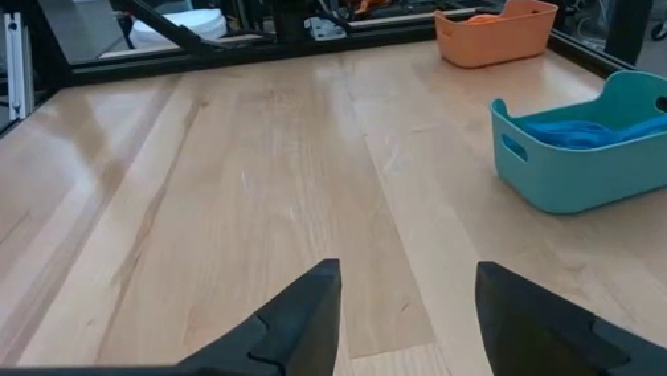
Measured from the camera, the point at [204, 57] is 27.1 inches away.
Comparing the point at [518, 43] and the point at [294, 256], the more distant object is the point at [518, 43].
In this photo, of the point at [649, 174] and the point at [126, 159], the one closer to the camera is the point at [649, 174].
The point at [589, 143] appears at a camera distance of 12.0 inches.
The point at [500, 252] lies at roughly 10.9 inches from the camera.
